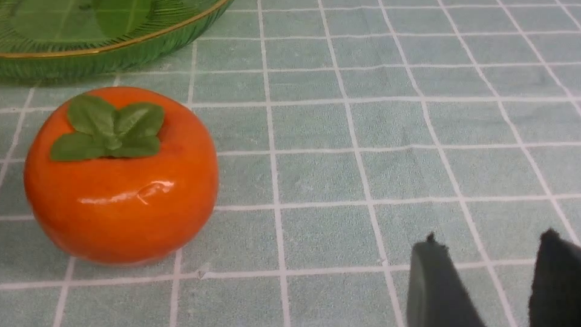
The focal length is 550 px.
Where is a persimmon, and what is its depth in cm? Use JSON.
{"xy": [121, 177], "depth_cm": 21.7}
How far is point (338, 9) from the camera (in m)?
0.42
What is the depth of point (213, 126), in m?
0.33
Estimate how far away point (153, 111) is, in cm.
24.8
